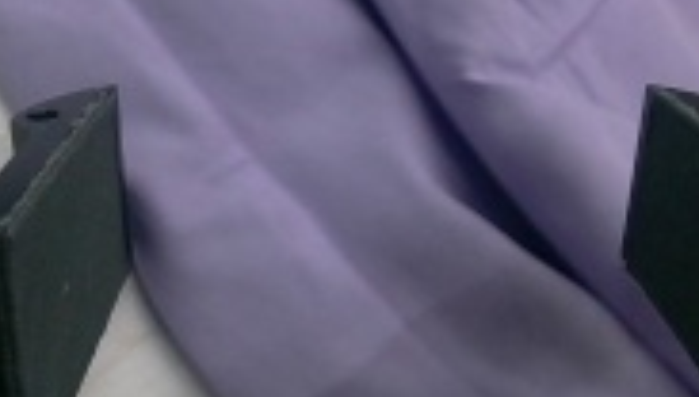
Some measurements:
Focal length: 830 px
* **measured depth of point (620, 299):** 10.5 centimetres
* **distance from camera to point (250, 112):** 9.8 centimetres
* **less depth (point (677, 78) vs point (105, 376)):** Point (105, 376)
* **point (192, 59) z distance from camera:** 9.8 centimetres
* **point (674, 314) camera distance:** 9.2 centimetres
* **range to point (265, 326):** 9.6 centimetres
